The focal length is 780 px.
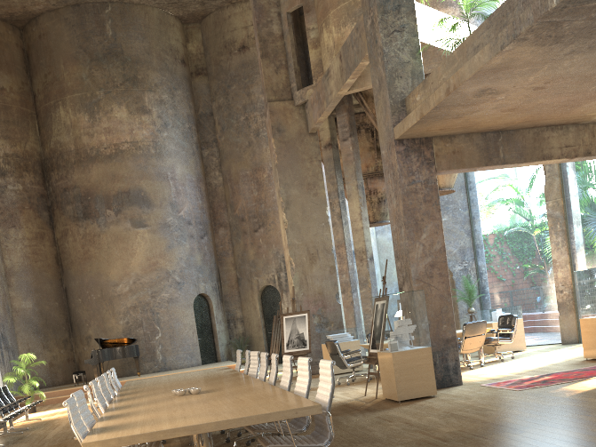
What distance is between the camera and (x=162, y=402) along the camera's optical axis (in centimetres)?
732

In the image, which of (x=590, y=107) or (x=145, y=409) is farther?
(x=590, y=107)

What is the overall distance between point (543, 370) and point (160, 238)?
1501 centimetres

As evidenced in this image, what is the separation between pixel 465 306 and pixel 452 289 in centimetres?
53

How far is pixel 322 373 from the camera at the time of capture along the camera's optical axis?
19.7 feet

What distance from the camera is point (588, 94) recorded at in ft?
35.9

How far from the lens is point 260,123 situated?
26116 millimetres

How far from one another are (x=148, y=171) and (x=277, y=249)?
4.62m

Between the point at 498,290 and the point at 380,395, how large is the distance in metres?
25.1

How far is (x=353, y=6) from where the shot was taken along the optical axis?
16.2 m

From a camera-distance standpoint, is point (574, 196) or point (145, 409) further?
point (574, 196)

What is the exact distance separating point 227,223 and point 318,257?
876 cm

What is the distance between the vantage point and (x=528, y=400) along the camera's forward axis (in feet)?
30.2

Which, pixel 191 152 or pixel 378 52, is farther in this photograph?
pixel 191 152

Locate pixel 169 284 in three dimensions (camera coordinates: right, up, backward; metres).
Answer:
(-4.01, -1.91, -24.65)

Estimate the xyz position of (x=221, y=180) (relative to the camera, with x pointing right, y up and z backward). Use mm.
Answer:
(-2562, 1379, -27298)

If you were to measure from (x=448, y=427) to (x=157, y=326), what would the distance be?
17.4 m

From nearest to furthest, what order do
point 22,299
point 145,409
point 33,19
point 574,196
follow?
point 145,409 < point 22,299 < point 33,19 < point 574,196

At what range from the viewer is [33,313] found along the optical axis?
24.3 metres

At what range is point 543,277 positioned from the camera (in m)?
37.5

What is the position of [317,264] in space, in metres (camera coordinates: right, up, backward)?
(0.47, -0.97, -18.84)

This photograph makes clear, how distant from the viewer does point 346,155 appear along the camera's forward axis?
18511 millimetres

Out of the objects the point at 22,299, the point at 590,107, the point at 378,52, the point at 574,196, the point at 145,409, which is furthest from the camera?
the point at 574,196
